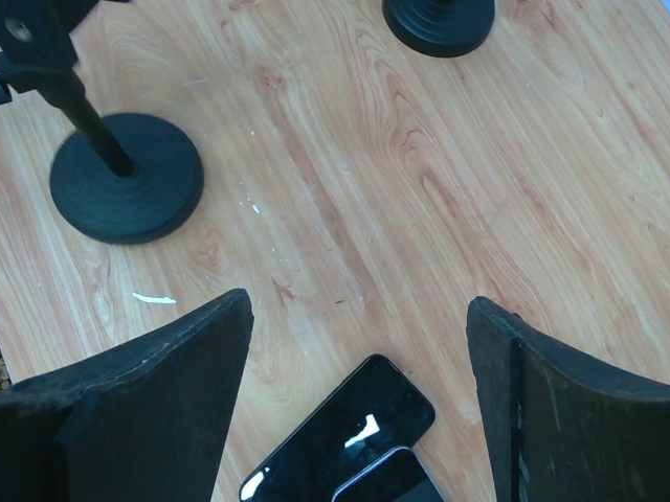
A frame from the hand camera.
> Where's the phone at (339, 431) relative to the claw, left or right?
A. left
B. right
A
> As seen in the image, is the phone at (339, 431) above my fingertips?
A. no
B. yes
A
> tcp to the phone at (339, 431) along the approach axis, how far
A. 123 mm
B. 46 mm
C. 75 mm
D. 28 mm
D
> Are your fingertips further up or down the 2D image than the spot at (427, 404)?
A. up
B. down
A
